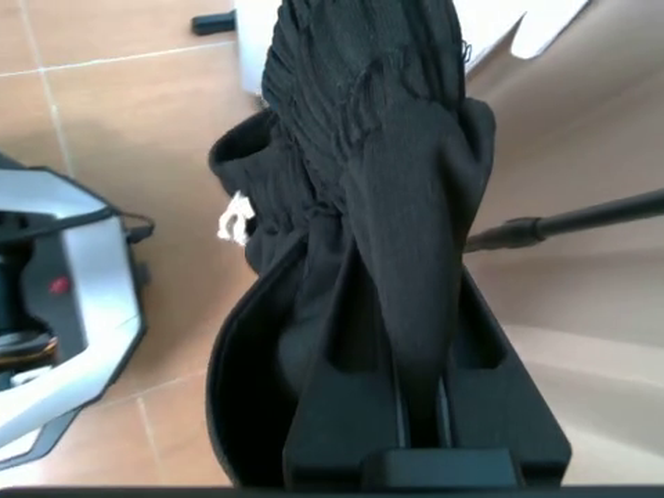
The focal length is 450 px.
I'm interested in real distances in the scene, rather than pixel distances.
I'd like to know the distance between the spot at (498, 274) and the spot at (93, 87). 106.8 centimetres
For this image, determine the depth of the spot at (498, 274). 97.6 centimetres
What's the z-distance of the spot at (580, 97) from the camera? 64.0 centimetres
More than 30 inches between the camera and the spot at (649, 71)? No
